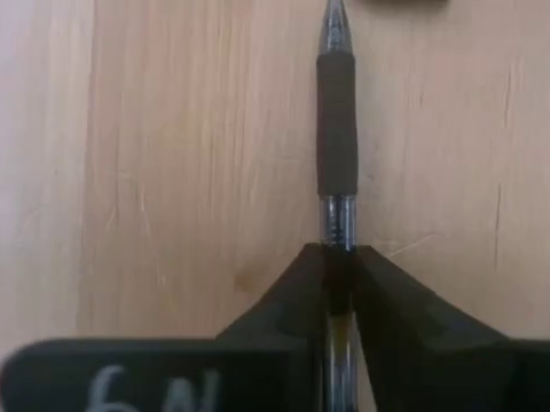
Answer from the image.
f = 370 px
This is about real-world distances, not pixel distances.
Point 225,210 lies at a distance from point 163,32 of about 5 centimeters.
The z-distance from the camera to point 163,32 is 9 centimeters.
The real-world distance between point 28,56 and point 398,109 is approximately 9 centimeters.
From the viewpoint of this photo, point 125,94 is 10 centimeters away.
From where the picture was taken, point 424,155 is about 9 centimeters away.
